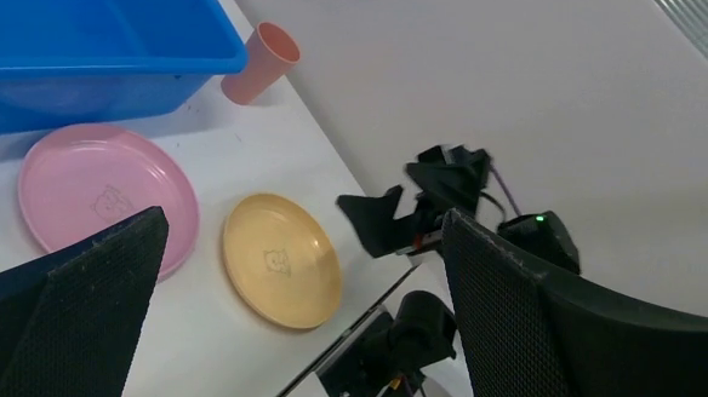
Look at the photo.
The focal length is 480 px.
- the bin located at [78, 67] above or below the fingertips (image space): Above.
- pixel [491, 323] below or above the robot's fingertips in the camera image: Below.
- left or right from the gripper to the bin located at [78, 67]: Left.
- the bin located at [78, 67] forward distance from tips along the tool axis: 9.8 inches.
